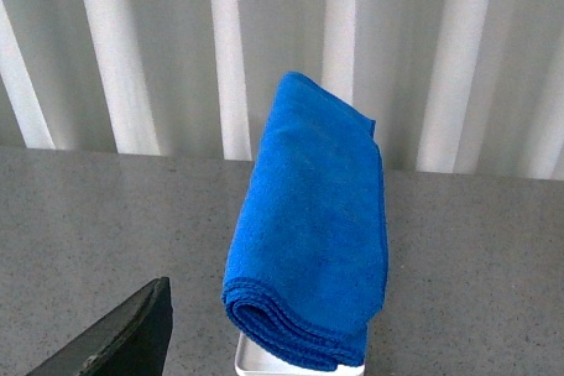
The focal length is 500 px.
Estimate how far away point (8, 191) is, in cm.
62.1
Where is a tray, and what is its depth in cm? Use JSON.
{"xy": [254, 364], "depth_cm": 40.7}
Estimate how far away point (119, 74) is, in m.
0.65
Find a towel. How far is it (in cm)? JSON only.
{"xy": [306, 269], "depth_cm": 31.7}
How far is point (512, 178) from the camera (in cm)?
71.0
